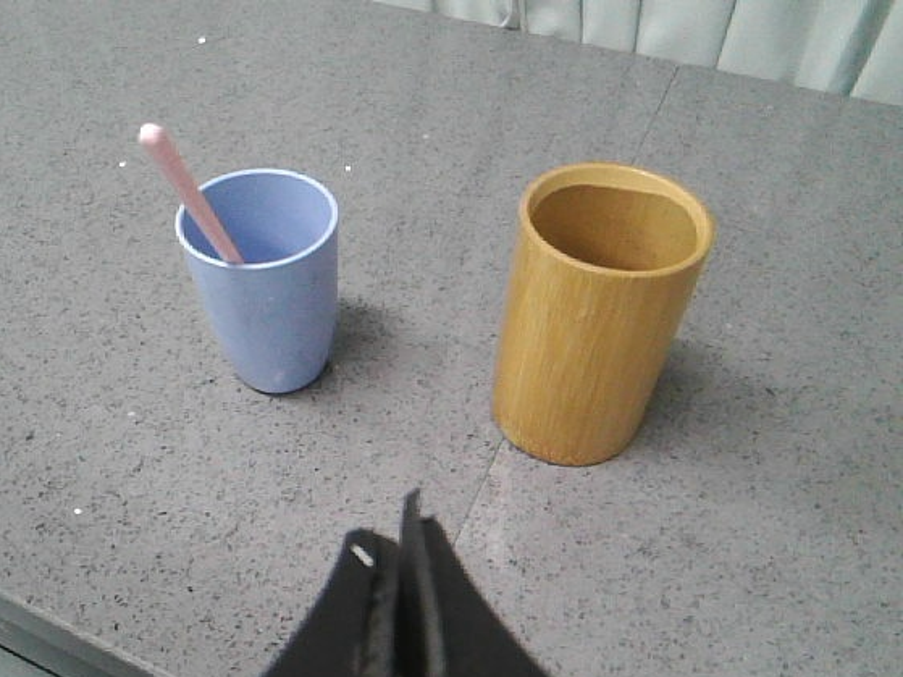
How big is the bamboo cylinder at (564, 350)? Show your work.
True span ≈ 14.9 cm
Opposite edges: (525, 450), (637, 168)
Apparent span = √((637 − 525)² + (450 − 168)²) = 303 px
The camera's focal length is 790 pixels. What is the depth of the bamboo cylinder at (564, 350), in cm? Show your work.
Depth = focal length × true span ÷ apparent span = 790 × 14.9 ÷ 303 = 38.8 cm
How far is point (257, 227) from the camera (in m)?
0.433
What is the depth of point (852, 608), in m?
0.363
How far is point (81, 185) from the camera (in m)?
0.589
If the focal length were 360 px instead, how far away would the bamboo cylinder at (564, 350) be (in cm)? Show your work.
Depth = focal length × true span ÷ apparent span = 360 × 14.9 ÷ 303 = 17.7 cm
